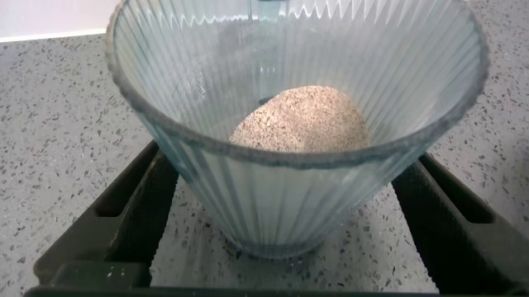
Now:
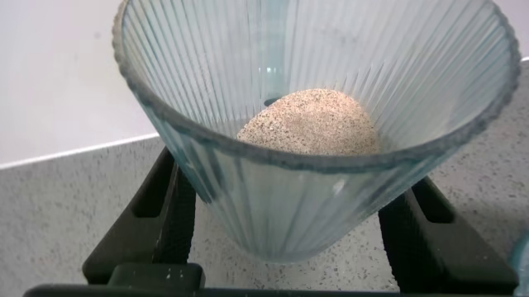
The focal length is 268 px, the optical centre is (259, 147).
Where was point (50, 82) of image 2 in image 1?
out of view
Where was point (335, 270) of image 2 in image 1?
[367, 229]
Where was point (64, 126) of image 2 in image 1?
out of view
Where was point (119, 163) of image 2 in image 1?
[20, 64]
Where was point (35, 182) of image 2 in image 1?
out of view
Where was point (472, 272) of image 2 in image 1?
on the gripper
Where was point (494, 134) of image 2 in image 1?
out of view
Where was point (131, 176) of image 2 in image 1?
[36, 81]
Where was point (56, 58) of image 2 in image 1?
out of view
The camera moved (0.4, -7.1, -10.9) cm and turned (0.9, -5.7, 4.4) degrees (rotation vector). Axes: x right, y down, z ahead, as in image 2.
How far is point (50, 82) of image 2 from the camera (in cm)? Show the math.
Same point in image 1: out of view, so can't triangulate
Estimated depth: about 27.6 cm
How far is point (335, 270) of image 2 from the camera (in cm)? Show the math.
Same point in image 1: (367, 229)
Lens distortion: small
Corrected for the turn = (367, 229) rotated by (-0.9, 5.7, -4.4) degrees = (407, 228)
Disparity in x = 407 - 335 = 72 px
Pixels from centre = 407 - 259 = 148 px
Depth = (focal length * move right - pixels from centre * move ahead) / disparity = (268 * 0.4 - 148 * (-10.9)) / 72 = (107.2 - (-1613.2)) / 72 = 1720.4 / 72 = 23.9 cm
